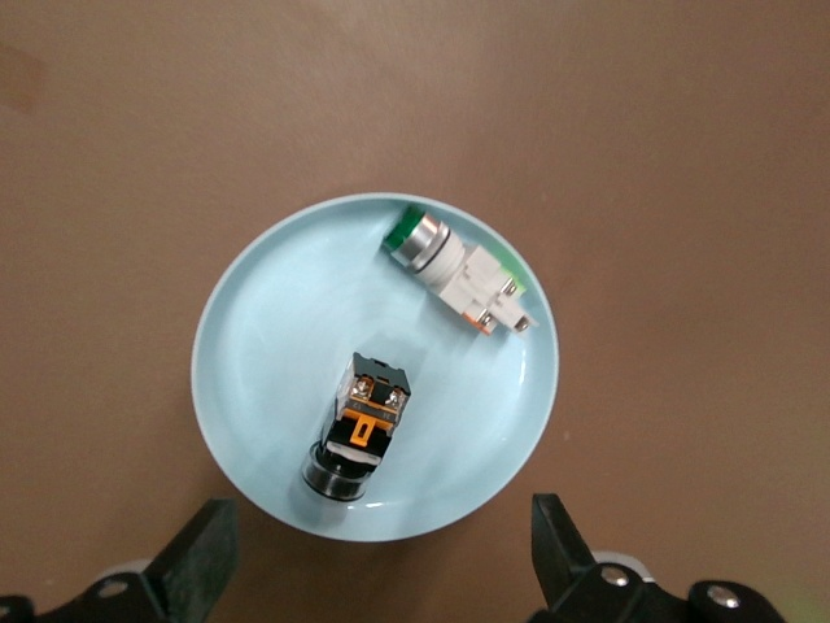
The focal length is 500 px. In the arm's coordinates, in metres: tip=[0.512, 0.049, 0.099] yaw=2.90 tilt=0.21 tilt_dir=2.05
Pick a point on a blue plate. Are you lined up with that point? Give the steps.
Blue plate: at (313, 295)
Spot straight below the gripper: (374, 409)
Error right in the image: about -0.028 m
Error up in the image: about 0.050 m
Image right, in the arm's axes = (cos(yaw), sin(yaw)) = (cos(2.90), sin(2.90)) = (-0.971, 0.239)
Image up, in the arm's axes = (-sin(yaw), cos(yaw)) = (-0.239, -0.971)
Move = error right * image right + error up * image up = -0.028 * (-0.971, 0.239) + 0.050 * (-0.239, -0.971) = (0.015, -0.055) m
New position = tip + move = (0.512, 0.049) + (0.015, -0.055) = (0.527, -0.006) m
Length of the move = sqrt(0.015^2 + (-0.055)^2) = 0.057 m
Lined up (within 0.02 m)? 0.057 >= 0.02, so no
